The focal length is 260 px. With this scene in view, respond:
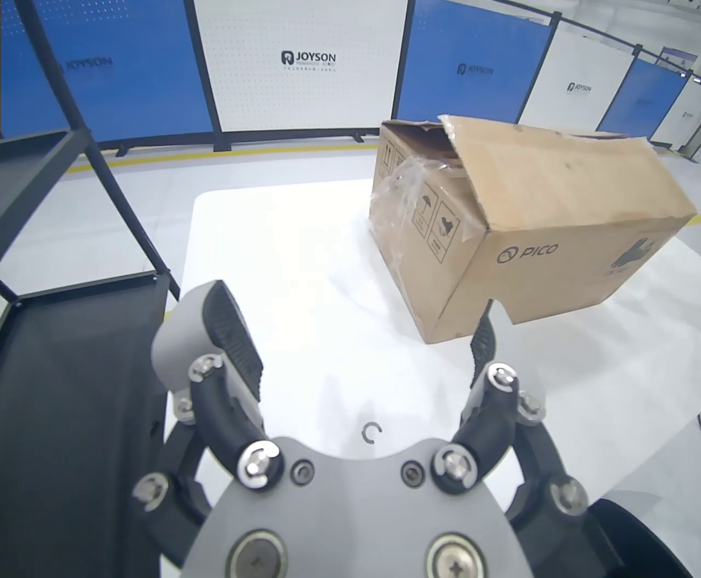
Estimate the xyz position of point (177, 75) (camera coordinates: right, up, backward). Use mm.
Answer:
(-1189, 1411, -1616)

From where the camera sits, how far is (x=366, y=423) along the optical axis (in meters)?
0.242

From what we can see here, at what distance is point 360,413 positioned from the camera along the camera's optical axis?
9.77 inches

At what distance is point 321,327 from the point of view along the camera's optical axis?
1.013 ft

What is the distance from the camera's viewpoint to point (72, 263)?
3.682 ft

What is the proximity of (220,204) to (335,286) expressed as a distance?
0.280 metres

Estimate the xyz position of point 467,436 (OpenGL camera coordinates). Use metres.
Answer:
(0.029, -0.038, -0.067)

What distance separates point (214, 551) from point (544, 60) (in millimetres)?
3464

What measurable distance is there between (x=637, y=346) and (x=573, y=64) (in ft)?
10.976

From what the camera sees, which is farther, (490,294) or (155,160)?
(155,160)

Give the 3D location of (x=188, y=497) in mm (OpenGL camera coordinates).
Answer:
(-45, -55, -66)

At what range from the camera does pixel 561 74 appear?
7.458 ft

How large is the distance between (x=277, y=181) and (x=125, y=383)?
1.650 m

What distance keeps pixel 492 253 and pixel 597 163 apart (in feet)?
0.600

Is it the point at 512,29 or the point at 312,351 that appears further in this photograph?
the point at 512,29

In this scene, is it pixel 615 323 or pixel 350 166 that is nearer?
pixel 615 323

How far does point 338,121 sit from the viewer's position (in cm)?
220.0

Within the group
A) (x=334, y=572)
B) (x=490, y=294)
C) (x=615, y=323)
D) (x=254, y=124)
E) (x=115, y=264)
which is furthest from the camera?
(x=254, y=124)

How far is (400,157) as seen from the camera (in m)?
0.286

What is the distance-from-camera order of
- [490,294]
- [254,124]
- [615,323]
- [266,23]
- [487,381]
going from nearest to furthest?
[487,381] < [490,294] < [615,323] < [266,23] < [254,124]

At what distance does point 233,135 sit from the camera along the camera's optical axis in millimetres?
2043

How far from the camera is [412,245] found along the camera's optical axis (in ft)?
0.959

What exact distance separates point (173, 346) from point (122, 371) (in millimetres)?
552
